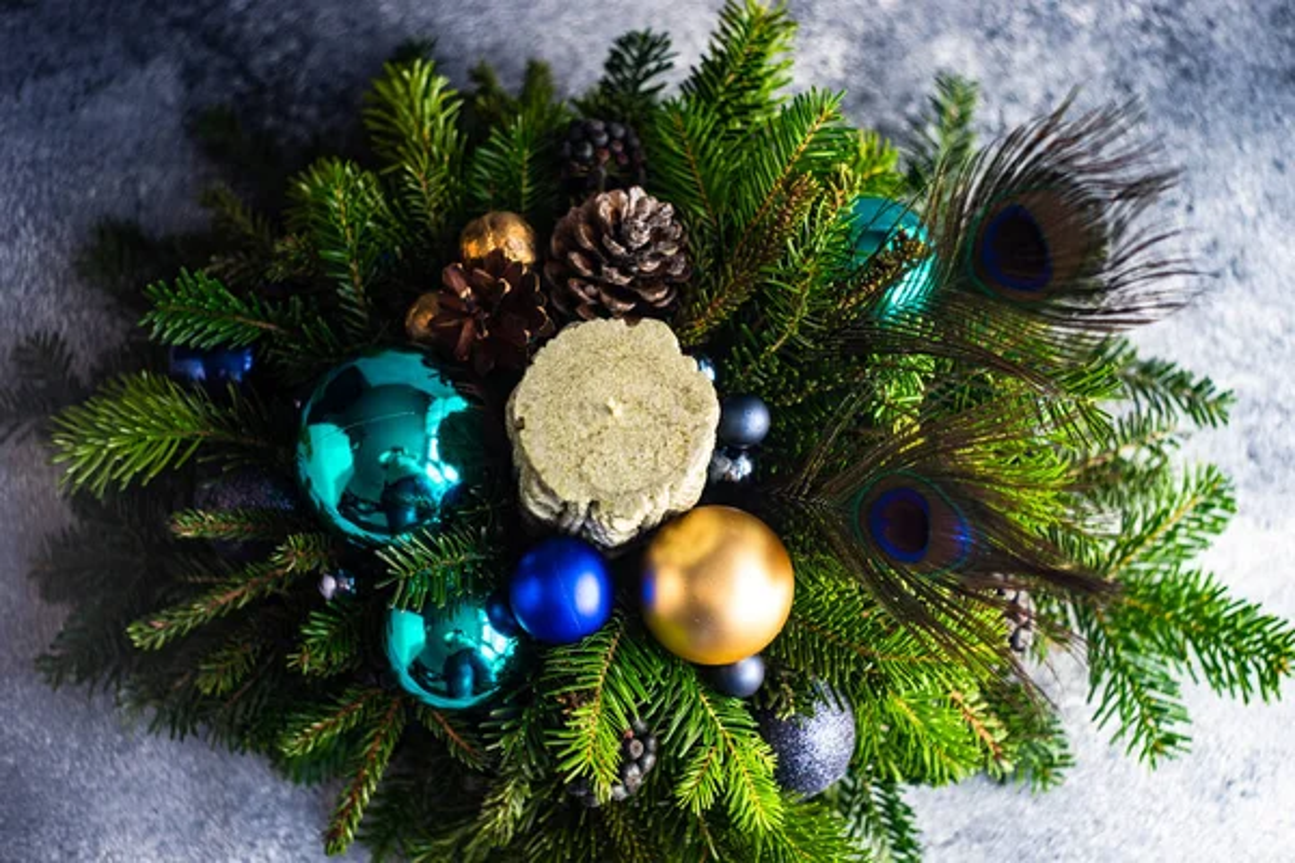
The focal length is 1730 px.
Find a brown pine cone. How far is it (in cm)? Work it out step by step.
Pixel: (618, 257)
Endpoints: (549, 281), (683, 234)
Size in the image = √((683 - 549)² + (281 - 234)²) = 142 px
True size ≈ 5.6 cm
Depth = focal length × true size / size in the image = 1730 × 5.6 / 142 = 68.2 cm
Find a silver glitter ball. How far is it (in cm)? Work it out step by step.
Pixel: (812, 745)
Endpoints: (782, 786), (844, 700)
Size in the image = √((844 - 782)² + (786 - 700)²) = 106 px
True size ≈ 4.4 cm
Depth = focal length × true size / size in the image = 1730 × 4.4 / 106 = 71.8 cm
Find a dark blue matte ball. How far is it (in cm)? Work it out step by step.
Pixel: (562, 590)
Endpoints: (547, 639), (577, 540)
Size in the image = √((577 - 547)² + (639 - 540)²) = 103 px
True size ≈ 4.0 cm
Depth = focal length × true size / size in the image = 1730 × 4.0 / 103 = 67.2 cm
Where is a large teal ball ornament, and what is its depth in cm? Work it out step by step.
Pixel: (387, 445)
Endpoints: (339, 529), (434, 359)
Size in the image = √((434 - 339)² + (529 - 359)²) = 195 px
True size ≈ 7.5 cm
Depth = focal length × true size / size in the image = 1730 × 7.5 / 195 = 66.5 cm
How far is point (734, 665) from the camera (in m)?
0.69
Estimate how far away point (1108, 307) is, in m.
0.67
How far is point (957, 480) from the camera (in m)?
0.64
